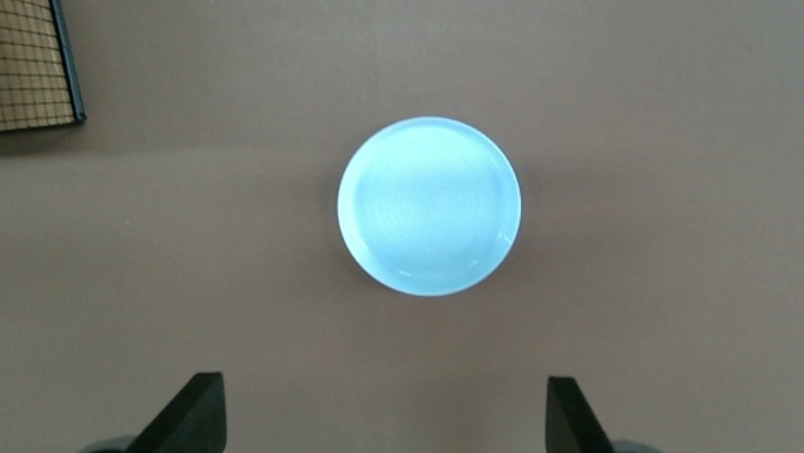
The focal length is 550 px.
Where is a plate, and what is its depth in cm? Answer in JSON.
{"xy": [429, 201], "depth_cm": 56.8}
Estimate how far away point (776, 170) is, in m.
0.564
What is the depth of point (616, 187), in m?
0.567
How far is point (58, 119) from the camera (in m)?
0.518
